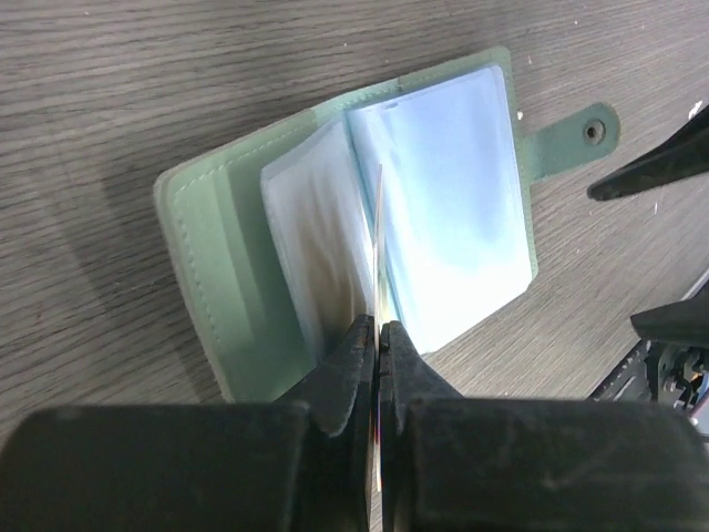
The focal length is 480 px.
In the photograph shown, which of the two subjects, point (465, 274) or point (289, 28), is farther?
point (465, 274)

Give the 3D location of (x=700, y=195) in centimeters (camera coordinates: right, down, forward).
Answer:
(29.1, -5.9, 38.2)

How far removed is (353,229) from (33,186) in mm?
82

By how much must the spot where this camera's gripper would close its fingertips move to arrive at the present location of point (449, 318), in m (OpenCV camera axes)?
(0.031, 0.002, 0.040)

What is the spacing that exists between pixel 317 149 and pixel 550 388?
20.9cm

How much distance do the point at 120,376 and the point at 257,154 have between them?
0.227 ft

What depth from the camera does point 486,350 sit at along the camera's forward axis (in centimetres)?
22.7

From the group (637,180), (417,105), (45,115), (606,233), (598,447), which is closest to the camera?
(598,447)

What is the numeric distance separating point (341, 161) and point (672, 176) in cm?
9.8

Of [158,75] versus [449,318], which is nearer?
[158,75]

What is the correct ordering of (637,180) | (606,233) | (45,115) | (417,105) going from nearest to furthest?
(45,115) → (637,180) → (417,105) → (606,233)

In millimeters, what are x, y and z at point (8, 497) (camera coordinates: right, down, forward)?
(-22, 15, 32)

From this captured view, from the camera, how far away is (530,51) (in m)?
0.211

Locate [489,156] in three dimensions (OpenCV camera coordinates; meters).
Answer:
(0.054, -0.043, 0.187)

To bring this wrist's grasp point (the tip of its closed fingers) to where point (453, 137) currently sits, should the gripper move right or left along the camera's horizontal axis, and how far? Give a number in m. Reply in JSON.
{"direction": "right", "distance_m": 0.030}

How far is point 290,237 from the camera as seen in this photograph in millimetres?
130

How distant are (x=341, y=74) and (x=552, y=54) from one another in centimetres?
12.5

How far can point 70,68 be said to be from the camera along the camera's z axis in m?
0.111

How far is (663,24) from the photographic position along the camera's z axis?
11.39 inches

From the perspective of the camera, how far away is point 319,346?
13.5 centimetres

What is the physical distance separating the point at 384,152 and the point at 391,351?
7.7cm

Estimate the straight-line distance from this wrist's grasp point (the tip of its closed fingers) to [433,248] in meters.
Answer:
0.044

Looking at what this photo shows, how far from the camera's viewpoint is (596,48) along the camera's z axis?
24.5 cm

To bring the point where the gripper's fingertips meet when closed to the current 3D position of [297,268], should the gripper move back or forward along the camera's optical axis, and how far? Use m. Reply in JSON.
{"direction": "back", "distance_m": 0.018}

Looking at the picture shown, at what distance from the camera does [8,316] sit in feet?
0.365

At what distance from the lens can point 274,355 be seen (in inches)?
5.70

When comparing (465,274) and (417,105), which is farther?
(465,274)
